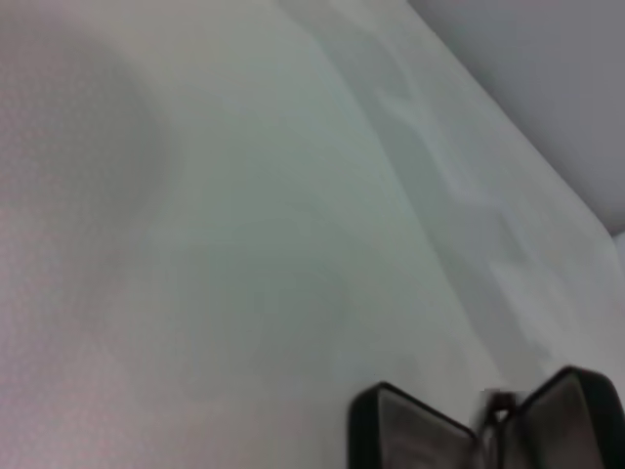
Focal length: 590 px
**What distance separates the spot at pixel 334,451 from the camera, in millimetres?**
195 mm

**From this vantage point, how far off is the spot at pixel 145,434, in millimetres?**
150 mm

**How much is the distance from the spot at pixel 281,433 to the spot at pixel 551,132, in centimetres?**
47.5 cm

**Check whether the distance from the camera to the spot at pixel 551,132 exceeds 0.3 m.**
Yes

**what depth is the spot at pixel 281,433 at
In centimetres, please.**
18.2 cm

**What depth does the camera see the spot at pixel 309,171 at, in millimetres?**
262 mm

